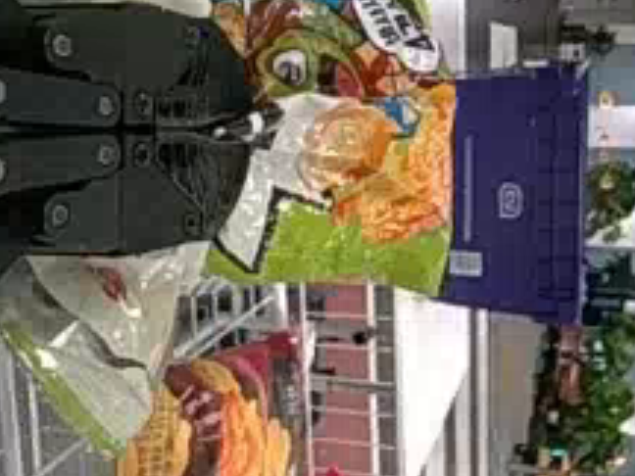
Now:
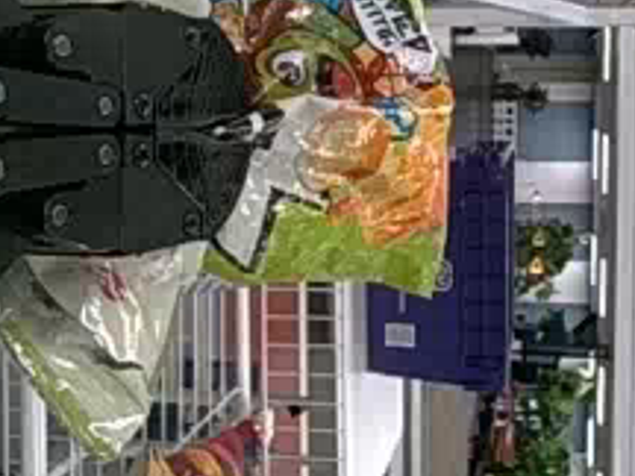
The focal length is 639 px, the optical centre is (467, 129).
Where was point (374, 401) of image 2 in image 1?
[439, 332]
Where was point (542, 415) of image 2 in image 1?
[606, 357]
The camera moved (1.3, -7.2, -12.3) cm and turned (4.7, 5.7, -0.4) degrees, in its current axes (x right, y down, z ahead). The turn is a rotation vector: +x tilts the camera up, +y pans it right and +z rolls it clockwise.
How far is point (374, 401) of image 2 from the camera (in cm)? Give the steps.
Same point in image 1: (439, 332)
Lens distortion: small
Without the rotation = (439, 332) rotated by (-4.7, -5.7, 0.4) degrees = (371, 393)
Shift in y = 393 - 401 = -8 px, too small to triangulate
Depth ≈ 158.6 cm
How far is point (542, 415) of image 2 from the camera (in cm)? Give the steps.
Same point in image 1: (606, 357)
Lens distortion: small
Without the rotation = (606, 357) rotated by (-4.7, -5.7, 0.4) degrees = (542, 414)
Shift in y = 414 - 415 = -1 px, too small to triangulate
Depth ≈ 963.2 cm
